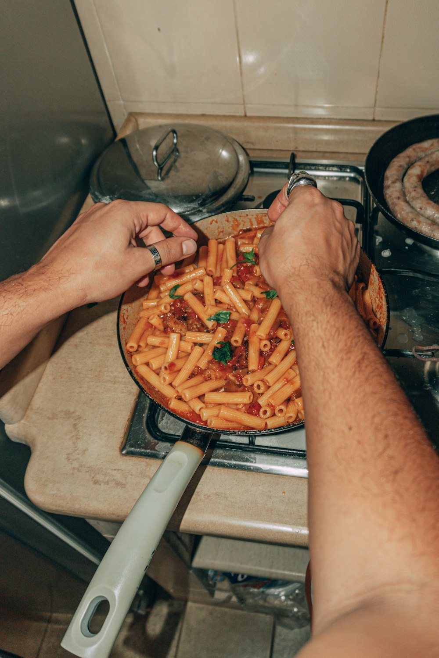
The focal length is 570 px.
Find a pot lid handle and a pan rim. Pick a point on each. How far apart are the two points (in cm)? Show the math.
Pot lid handle: at (167, 152), depth ≈ 79.6 cm
Pan rim: at (230, 431), depth ≈ 55.7 cm
Gap across the image ≈ 35.8 cm
Depth gap = 79.6 - 55.7 = 23.9 cm
Straight-line distance = √(gap across the image² + depth gap²) = √(35.8² + 23.9²) = 43.0 cm
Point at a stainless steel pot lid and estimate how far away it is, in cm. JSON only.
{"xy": [173, 169], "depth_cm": 78.4}
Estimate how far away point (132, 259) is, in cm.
61.4
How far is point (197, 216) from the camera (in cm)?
75.2
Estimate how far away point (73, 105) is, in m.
0.852
